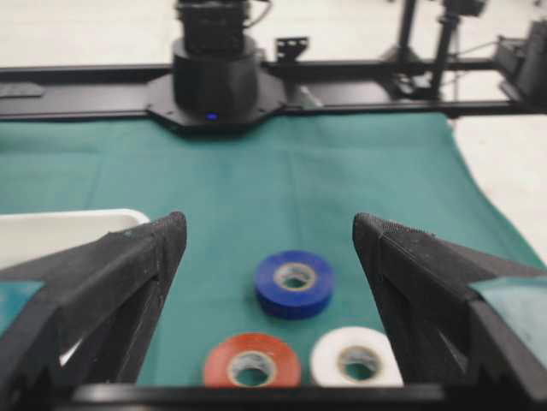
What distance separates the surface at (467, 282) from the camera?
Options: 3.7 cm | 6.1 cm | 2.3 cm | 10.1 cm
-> 10.1 cm
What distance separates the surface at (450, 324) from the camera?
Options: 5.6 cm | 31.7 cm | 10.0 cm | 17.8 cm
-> 10.0 cm
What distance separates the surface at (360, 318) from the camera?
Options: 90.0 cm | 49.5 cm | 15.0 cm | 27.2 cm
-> 49.5 cm
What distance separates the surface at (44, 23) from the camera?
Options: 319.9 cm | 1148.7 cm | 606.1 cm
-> 319.9 cm
